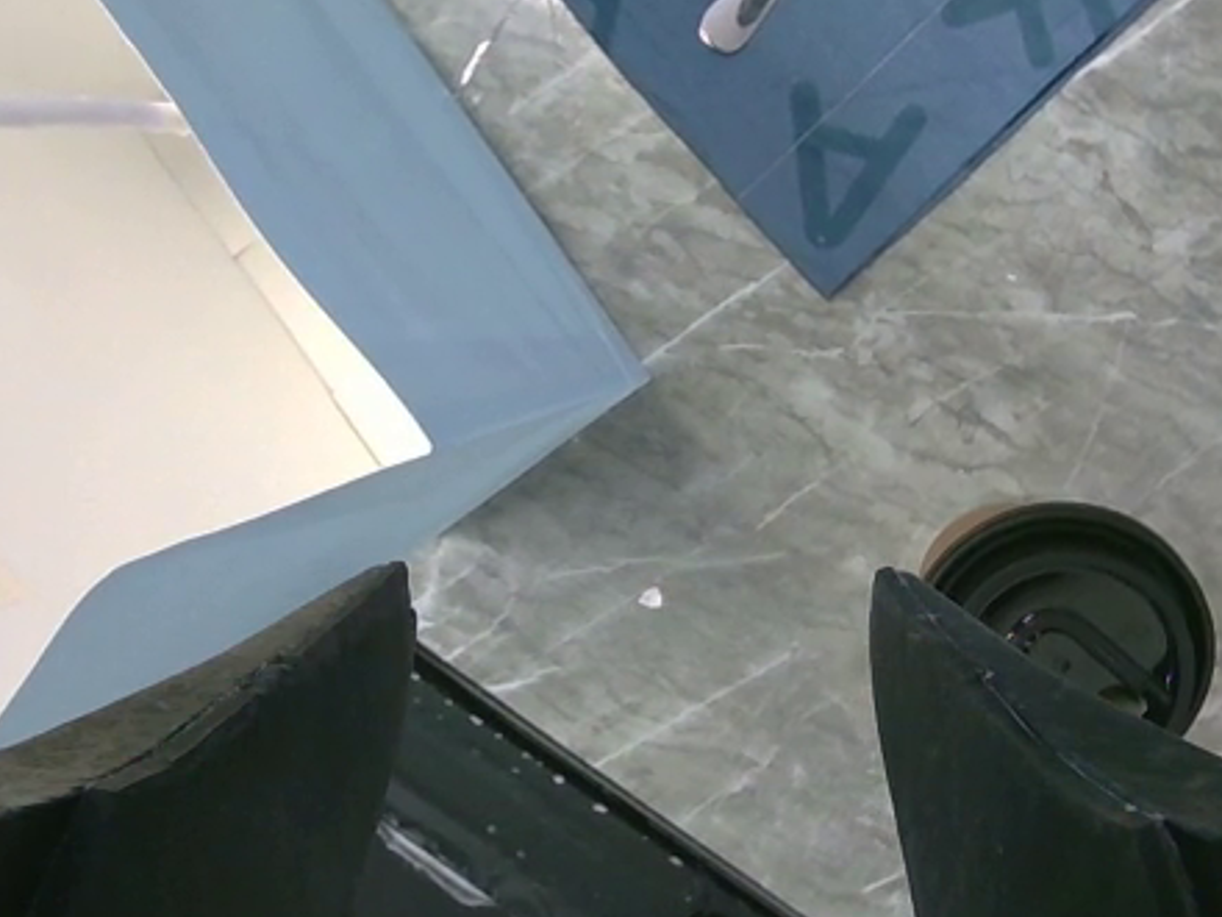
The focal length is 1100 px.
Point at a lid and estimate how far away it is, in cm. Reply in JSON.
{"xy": [1087, 593], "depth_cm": 31.1}
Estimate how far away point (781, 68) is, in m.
0.397
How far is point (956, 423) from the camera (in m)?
0.409
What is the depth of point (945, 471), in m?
0.412
